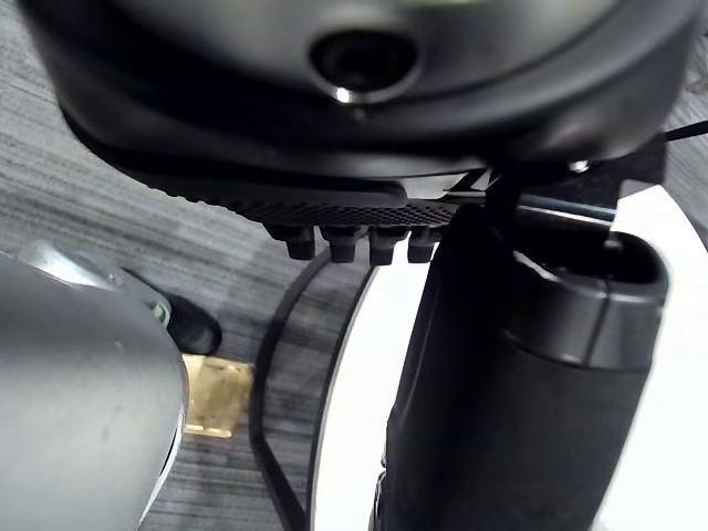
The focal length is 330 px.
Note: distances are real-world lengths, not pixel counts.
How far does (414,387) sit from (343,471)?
0.24 m

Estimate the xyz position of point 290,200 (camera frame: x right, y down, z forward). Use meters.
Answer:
(-0.016, -0.018, 0.067)

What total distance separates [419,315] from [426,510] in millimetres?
36

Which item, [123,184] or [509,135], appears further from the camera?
[123,184]

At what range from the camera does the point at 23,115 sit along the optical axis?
0.48 m

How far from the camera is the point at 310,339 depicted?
64.2 centimetres

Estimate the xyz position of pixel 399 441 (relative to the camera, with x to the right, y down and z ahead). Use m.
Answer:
(0.007, 0.032, 0.068)

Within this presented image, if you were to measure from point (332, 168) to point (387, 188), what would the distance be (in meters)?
0.01

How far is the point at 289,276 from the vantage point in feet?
2.06

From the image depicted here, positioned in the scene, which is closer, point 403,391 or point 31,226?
point 403,391

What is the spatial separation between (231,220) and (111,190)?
181 mm

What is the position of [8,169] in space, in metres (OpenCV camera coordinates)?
(-0.532, -0.176, 0.469)

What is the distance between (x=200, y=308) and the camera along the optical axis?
1.852 feet

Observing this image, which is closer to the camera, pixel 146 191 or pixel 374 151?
pixel 374 151

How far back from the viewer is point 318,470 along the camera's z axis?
25.6 cm

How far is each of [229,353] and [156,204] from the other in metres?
0.28

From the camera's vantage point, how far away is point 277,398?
61.1 cm

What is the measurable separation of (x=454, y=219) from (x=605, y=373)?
35 mm

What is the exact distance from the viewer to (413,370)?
0.07 m

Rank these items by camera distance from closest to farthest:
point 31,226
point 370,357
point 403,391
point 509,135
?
point 509,135 < point 403,391 < point 370,357 < point 31,226

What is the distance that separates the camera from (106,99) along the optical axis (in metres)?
0.04

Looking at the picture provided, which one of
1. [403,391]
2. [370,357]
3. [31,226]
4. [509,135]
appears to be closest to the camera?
[509,135]

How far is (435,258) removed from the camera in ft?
0.22
